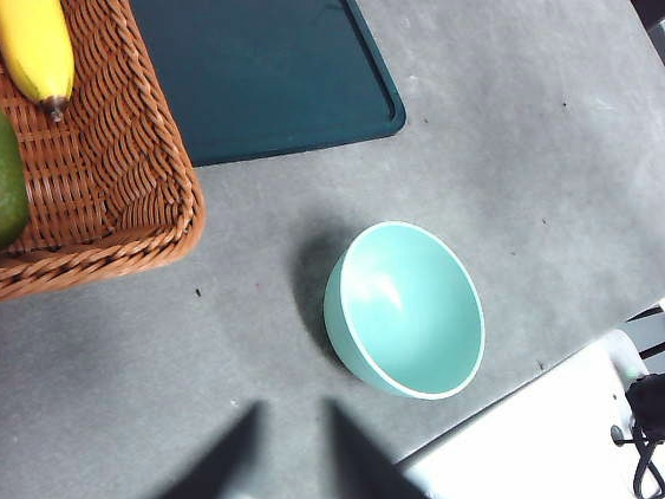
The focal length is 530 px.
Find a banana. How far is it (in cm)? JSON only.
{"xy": [34, 46], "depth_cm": 28.6}
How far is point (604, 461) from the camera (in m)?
0.480
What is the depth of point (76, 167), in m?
0.316
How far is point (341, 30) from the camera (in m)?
0.490
